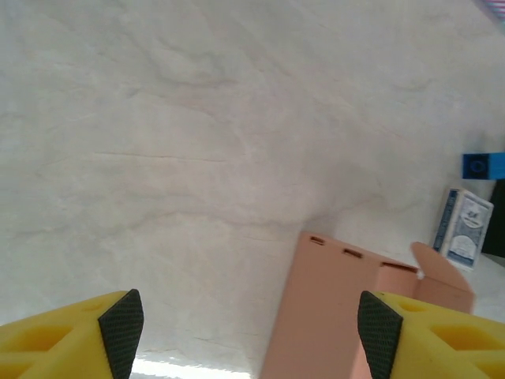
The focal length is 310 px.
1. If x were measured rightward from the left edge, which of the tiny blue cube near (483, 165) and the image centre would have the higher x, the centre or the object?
The object
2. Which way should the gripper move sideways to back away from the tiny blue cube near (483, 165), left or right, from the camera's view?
Left
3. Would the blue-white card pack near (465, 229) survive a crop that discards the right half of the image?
No
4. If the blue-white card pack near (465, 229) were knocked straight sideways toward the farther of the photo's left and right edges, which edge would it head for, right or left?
Left
